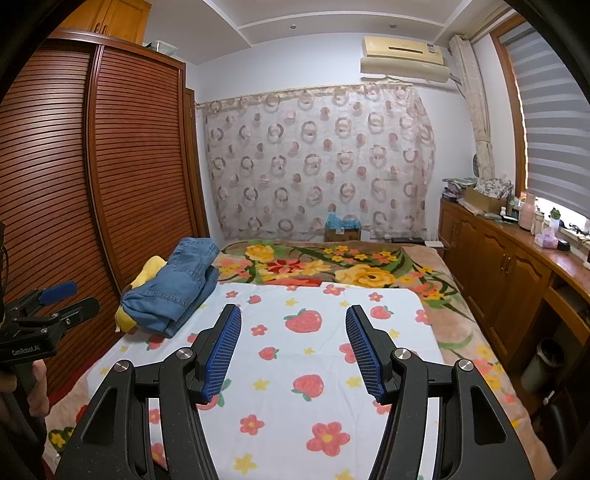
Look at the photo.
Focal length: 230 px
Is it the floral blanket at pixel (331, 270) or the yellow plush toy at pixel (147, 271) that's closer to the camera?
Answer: the yellow plush toy
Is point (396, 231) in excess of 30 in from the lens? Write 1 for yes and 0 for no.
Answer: 1
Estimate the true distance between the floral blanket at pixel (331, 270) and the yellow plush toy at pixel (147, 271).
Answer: 88.3 cm
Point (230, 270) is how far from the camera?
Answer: 125.5 cm
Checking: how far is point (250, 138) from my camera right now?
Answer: 196.0 cm
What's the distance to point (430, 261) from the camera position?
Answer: 119.6 cm
